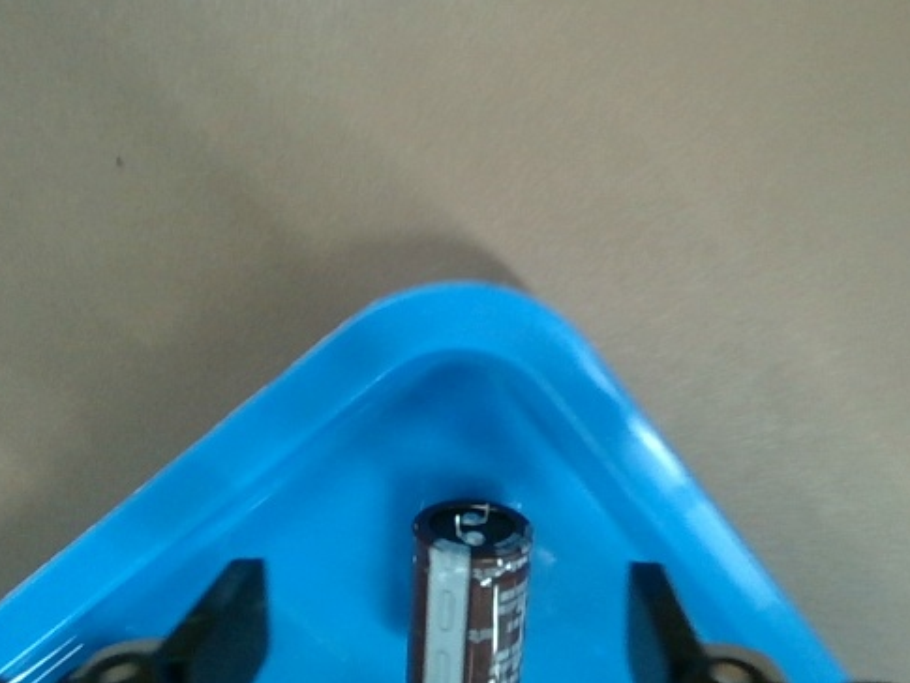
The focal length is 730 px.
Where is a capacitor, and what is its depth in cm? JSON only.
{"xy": [470, 610], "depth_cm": 17.5}
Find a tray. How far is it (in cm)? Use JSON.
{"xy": [505, 329], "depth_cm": 15.3}
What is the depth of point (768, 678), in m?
0.11
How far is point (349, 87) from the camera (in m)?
0.17
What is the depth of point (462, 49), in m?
0.17
